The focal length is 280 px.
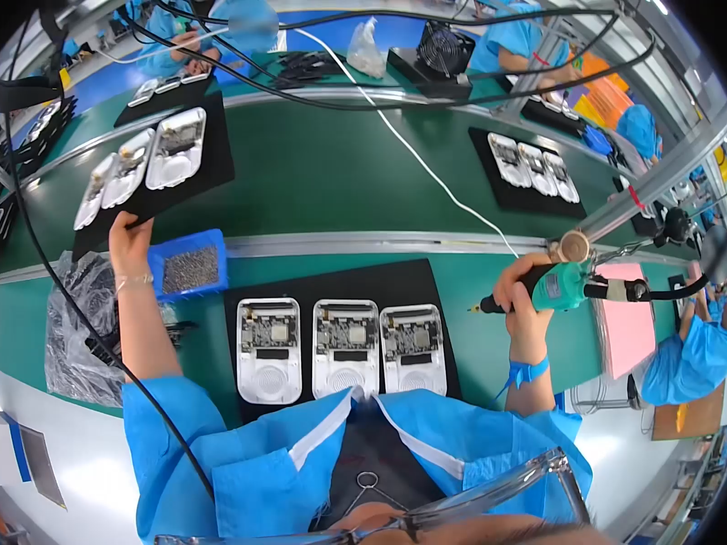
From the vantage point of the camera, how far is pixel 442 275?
47.5 centimetres

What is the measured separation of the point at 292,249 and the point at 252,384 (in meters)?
0.230

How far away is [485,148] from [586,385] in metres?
1.486

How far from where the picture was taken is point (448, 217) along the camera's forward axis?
2.335 ft

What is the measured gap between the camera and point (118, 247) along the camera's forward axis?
10.96 inches

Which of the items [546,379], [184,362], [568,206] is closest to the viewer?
[546,379]

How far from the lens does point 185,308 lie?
39.7cm

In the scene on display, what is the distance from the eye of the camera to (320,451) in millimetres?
199

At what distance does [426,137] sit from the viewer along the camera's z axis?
2.054 ft

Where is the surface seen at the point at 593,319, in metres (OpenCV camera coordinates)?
(0.556, 0.100, 0.492)

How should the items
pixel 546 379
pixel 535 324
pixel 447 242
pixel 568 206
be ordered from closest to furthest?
pixel 535 324, pixel 546 379, pixel 447 242, pixel 568 206

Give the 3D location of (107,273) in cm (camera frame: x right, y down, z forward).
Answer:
(-45.0, -0.7, 33.7)

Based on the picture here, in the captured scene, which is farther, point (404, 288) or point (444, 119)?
point (444, 119)

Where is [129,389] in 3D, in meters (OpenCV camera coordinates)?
(-0.280, 0.138, 0.225)

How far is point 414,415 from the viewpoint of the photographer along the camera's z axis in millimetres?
274

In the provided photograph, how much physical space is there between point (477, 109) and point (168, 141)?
77.0 cm

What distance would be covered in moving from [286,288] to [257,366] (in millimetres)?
127

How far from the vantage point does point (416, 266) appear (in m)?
0.465

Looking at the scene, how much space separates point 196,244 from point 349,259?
0.267 meters

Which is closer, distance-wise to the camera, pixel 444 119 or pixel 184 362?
pixel 184 362

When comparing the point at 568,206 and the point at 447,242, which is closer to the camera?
the point at 447,242

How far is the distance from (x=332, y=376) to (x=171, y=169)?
39.5cm

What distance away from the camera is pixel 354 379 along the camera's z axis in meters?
0.384
